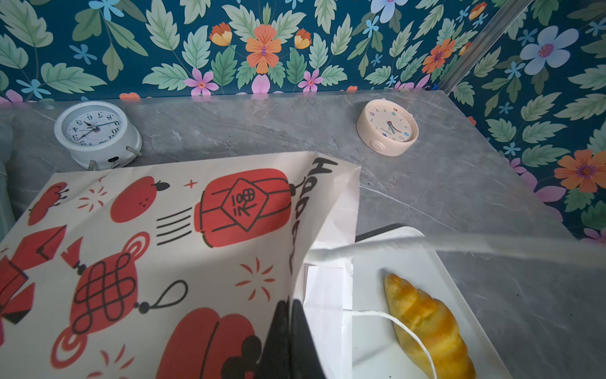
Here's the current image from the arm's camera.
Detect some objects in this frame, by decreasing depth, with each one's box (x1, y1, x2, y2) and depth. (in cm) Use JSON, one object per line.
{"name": "white alarm clock", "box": [357, 99, 419, 156], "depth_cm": 44.5}
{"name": "white alarm clock", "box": [54, 101, 143, 170], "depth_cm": 28.6}
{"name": "white tray", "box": [353, 227, 512, 379], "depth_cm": 26.1}
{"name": "croissant", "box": [384, 274, 476, 379], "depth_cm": 25.1}

